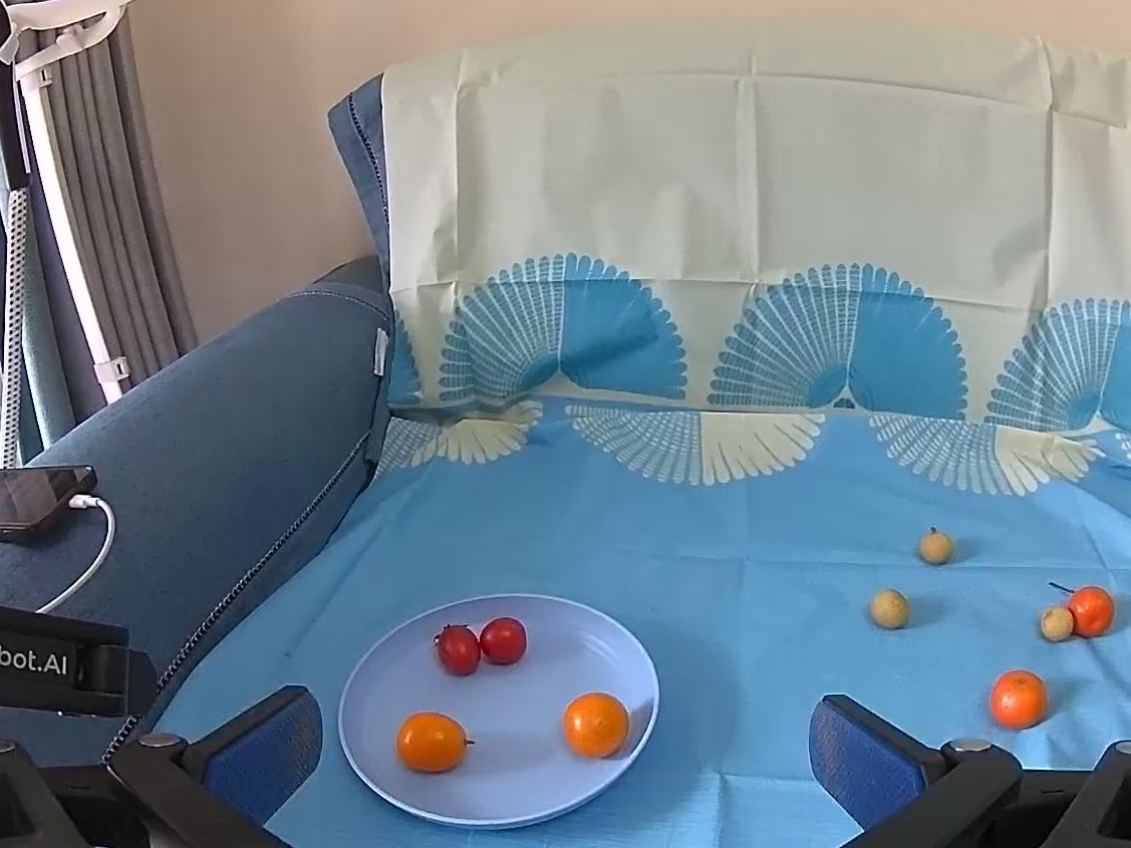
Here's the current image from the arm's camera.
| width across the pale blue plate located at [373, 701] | 19.8 cm |
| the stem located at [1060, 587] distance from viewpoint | 49.5 cm |
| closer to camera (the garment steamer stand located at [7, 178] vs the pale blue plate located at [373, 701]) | The pale blue plate |
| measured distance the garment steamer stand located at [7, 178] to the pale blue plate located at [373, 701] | 76.2 cm |
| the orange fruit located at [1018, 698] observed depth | 39.1 cm |
